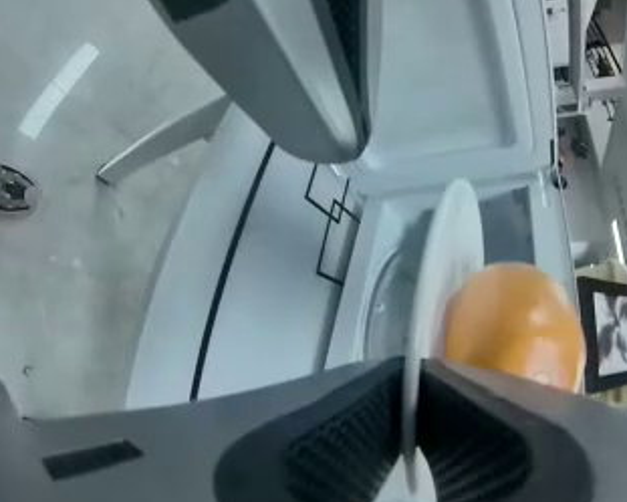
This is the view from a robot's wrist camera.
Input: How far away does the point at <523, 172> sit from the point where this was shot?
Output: 9.8 inches.
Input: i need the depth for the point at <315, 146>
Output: 3.7 inches.
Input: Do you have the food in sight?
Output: Yes.
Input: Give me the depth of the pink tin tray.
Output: Not visible.
